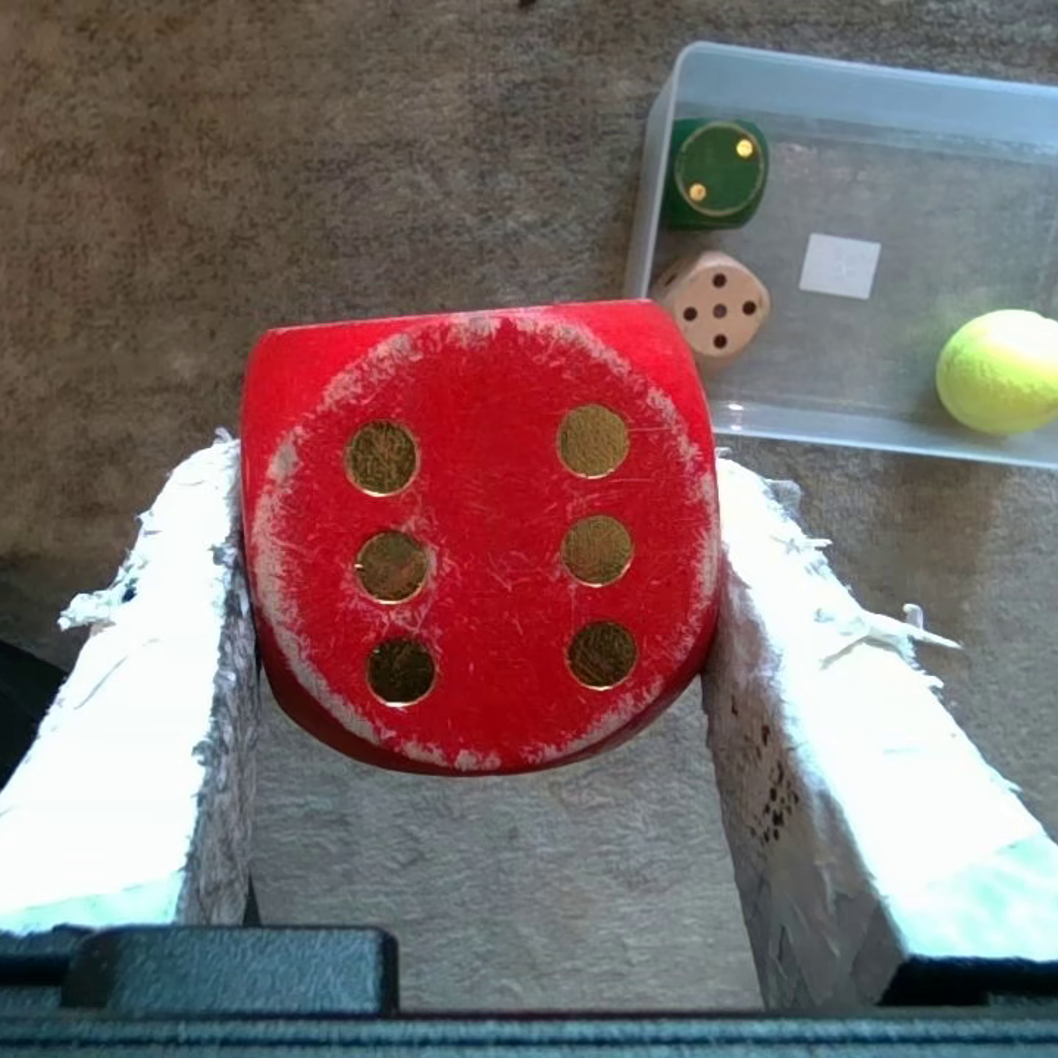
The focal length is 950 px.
Operator: More than 3.1 cm wide: is that true of the green die located at x=717, y=171?
1: Yes
2: No
Robot: 1: Yes
Operator: Guess how far the green die located at x=717, y=171 is from the lens.
1: 47.0 cm
2: 26.6 cm
Robot: 1: 47.0 cm
Operator: Compute the depth of the beige die located at x=717, y=303 in camera coordinates.
1: 75.8 cm
2: 48.5 cm
Robot: 2: 48.5 cm
